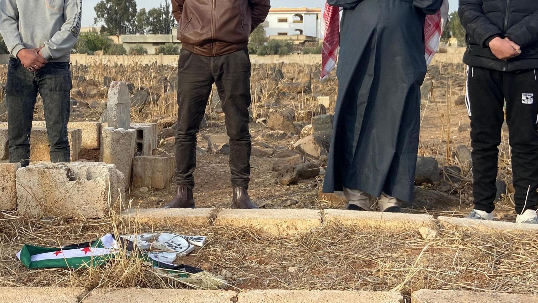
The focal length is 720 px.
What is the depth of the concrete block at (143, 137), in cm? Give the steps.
Edges: (143, 122), (143, 155)
True size ≈ 32.3 cm
Size in pixels = 155 - 122 = 33 px
Distance = focal length * true size / size in pixels = 720 * 32.3 / 33 = 704.7 cm
